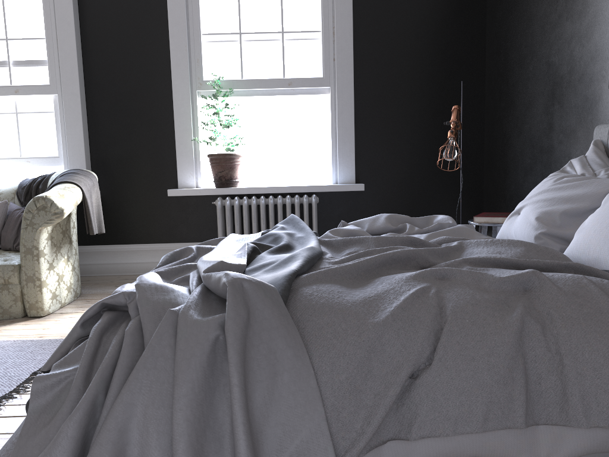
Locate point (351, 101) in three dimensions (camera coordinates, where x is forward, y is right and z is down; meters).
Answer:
(5.38, 0.48, -1.40)

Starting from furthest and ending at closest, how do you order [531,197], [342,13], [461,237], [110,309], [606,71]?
1. [342,13]
2. [606,71]
3. [531,197]
4. [461,237]
5. [110,309]

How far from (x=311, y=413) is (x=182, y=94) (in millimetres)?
4529

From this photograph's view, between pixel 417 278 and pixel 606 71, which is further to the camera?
pixel 606 71

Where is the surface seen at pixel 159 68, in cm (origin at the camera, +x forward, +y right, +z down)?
(544, -150, -176)

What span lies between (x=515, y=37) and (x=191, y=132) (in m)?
3.20

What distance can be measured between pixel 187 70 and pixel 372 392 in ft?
15.0

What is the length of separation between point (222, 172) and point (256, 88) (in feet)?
3.07

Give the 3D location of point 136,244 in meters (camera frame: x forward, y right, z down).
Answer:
(5.68, -1.81, 0.06)

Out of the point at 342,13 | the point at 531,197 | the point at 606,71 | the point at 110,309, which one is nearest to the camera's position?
the point at 110,309

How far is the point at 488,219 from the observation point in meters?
3.64

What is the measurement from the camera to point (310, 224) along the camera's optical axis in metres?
5.68

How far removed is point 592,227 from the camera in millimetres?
2179

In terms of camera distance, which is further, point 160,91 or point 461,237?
point 160,91

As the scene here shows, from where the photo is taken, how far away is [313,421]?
145 cm

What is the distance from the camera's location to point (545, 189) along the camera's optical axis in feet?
9.26

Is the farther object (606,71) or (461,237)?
(606,71)

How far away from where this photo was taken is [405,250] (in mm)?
2129

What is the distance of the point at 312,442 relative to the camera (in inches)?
56.7

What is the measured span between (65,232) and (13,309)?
2.37 ft

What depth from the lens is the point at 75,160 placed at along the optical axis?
17.8ft

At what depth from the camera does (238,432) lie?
1.37 m

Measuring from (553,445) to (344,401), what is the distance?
2.00 ft
